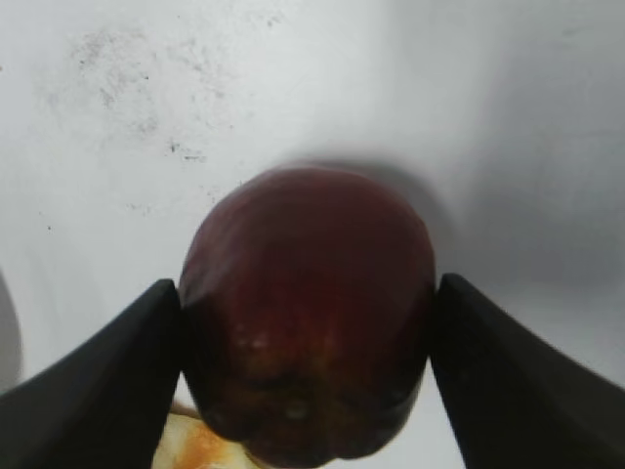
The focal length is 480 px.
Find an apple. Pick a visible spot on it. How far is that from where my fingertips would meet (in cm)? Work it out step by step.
Where the fingertips would meet: at (310, 317), depth ≈ 12.1 cm
Apple: at (308, 333), depth ≈ 9.8 cm
Ahead = object depth - fingertip depth = 9.8 - 12.1 = -2.3 cm
Right of the fingertips ≈ 0.0 cm
Down from the fingertips ≈ -0.2 cm
Total distance = √(ahead² + right² + down²) = √((-2.3)² + 0.0² + (-0.2)²) = 2.3 cm
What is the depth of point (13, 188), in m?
0.18
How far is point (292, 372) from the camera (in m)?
0.10
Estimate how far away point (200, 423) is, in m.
0.21
